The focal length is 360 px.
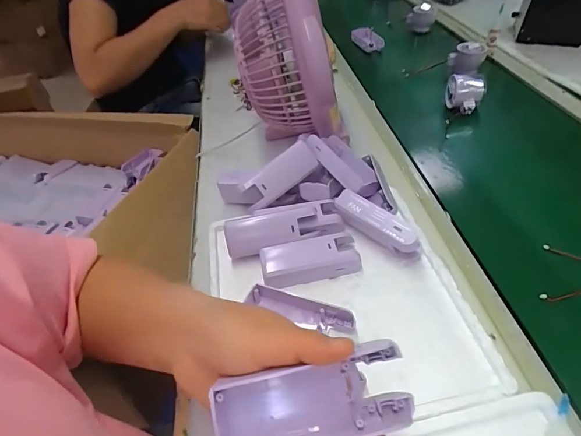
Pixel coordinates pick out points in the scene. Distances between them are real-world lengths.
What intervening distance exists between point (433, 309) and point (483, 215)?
3.535 ft

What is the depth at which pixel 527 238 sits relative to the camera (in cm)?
116.1

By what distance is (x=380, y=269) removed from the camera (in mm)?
410

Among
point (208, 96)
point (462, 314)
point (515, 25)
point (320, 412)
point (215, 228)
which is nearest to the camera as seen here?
point (320, 412)

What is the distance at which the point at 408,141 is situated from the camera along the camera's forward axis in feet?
5.08

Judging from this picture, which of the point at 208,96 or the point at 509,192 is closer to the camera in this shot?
the point at 208,96

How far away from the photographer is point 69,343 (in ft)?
1.00

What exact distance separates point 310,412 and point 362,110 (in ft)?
1.93

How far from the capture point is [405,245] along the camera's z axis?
38.1cm

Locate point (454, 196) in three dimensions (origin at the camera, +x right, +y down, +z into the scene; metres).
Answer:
(0.621, -0.080, 1.374)

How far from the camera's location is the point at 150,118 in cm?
74.0

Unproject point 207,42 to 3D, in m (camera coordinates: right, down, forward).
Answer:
(-0.223, -0.470, 0.969)

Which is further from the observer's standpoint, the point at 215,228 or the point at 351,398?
the point at 215,228

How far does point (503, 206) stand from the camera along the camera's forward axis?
3.884 ft

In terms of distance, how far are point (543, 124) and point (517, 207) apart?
329 mm

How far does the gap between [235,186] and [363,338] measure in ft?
0.84

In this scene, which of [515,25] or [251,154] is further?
[515,25]

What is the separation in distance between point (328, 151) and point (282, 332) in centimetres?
30.7

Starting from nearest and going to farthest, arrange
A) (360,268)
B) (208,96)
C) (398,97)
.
(360,268), (208,96), (398,97)

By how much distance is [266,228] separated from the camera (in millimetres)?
431

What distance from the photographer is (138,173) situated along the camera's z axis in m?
0.77

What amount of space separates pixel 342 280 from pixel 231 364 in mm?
215

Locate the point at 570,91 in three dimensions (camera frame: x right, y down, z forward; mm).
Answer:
(503, -226, 650)
